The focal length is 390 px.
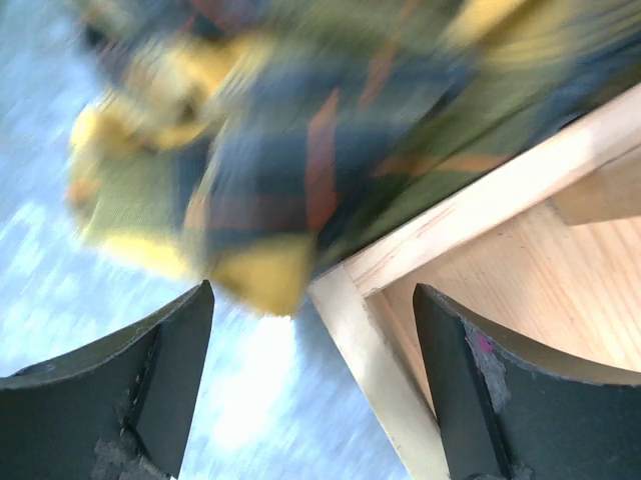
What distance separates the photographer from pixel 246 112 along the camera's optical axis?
0.111 metres

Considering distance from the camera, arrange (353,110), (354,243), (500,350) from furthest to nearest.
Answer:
(354,243) > (353,110) > (500,350)

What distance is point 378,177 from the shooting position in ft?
0.388

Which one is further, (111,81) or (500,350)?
(111,81)

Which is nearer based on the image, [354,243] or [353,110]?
[353,110]

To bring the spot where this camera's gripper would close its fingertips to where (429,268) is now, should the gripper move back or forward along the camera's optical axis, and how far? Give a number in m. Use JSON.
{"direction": "forward", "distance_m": 0.021}

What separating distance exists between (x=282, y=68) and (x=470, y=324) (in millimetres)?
83

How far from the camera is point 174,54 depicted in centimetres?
14.4

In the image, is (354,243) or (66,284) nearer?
(354,243)

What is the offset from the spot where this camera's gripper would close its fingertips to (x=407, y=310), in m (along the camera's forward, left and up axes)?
(0.022, -0.041, -0.010)

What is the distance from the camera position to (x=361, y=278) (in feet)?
0.431

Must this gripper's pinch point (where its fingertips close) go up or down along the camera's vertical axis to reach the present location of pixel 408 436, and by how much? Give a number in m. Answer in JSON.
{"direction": "down", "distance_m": 0.042}

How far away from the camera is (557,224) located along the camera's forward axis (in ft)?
0.520

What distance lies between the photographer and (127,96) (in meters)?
0.173

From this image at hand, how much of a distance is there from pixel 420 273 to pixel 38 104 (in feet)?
0.796

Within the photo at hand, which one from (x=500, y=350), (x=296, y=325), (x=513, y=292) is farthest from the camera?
(x=296, y=325)

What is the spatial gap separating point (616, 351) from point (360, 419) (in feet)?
0.356

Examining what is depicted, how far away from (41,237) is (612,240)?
29.1 centimetres

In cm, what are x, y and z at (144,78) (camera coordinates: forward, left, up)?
(16.0, 7.2, 6.7)

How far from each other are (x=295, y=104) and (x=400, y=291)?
0.100 meters

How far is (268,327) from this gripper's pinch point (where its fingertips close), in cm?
5.2

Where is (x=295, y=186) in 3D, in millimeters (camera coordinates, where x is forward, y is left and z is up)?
(114, 7, 16)

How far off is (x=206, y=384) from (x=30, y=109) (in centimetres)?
19.7

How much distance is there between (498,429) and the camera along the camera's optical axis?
82 mm

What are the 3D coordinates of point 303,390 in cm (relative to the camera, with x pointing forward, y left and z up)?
(18.6, 0.7, -7.1)

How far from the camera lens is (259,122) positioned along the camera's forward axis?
0.346 feet

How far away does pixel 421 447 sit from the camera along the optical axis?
0.123m
